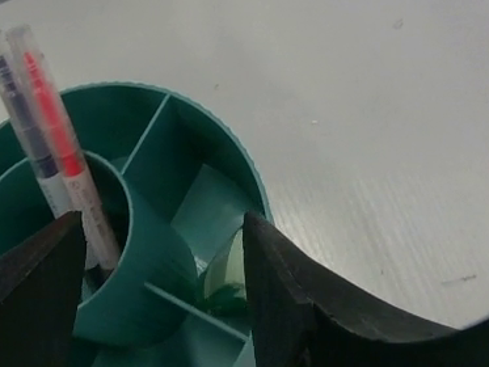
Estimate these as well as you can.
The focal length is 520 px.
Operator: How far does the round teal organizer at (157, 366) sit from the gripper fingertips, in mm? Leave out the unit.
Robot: 115
